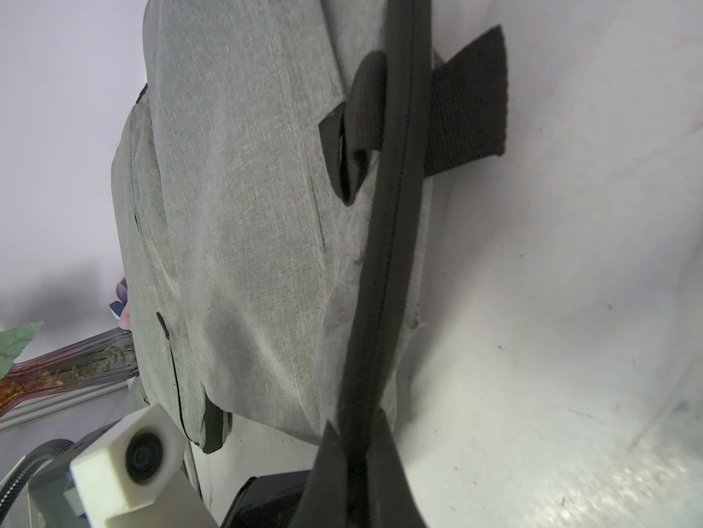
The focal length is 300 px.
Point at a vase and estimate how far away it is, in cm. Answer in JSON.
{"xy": [96, 361], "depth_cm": 58.6}
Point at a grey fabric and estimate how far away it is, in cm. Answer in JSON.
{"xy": [243, 240], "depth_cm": 16.5}
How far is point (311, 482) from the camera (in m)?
0.067
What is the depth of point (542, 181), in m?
0.111
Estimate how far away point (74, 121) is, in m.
0.449
